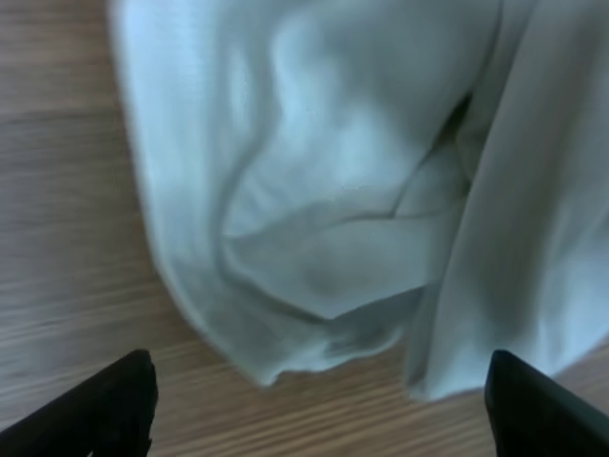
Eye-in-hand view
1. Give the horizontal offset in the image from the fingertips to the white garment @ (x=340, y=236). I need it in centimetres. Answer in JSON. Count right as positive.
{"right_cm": 0.6}
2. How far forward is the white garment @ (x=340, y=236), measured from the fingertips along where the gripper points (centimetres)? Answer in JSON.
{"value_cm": 5.7}
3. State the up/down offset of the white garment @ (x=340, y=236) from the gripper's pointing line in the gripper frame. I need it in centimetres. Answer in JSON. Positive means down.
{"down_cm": -0.3}
